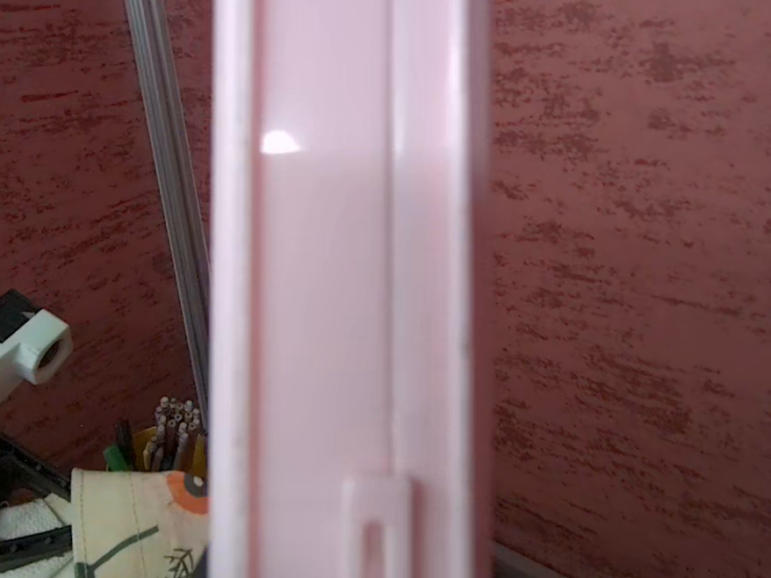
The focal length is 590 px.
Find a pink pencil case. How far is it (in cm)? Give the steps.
Position in the image: (346, 152)
Endpoints: (210, 223), (483, 223)
Size in the image = 483 - 210 = 273 px
Real size ~ 2.6 cm
Depth = focal length * real size / size in the image = 590 * 2.6 / 273 = 5.6 cm
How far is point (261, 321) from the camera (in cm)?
5.6
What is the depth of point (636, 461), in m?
0.482
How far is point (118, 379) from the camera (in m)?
0.757
